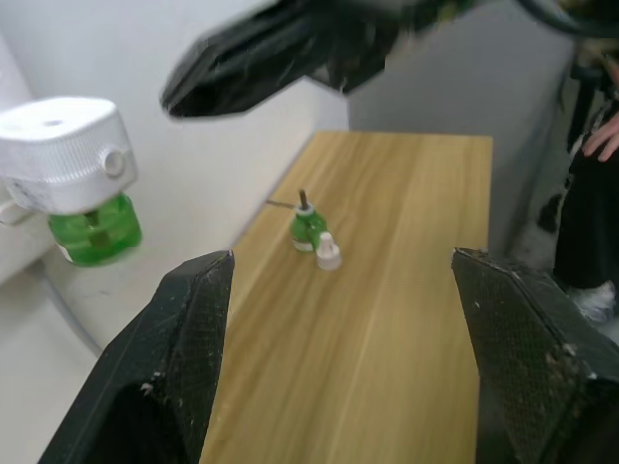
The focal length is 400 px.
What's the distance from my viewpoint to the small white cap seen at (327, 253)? Around 45.1 centimeters.
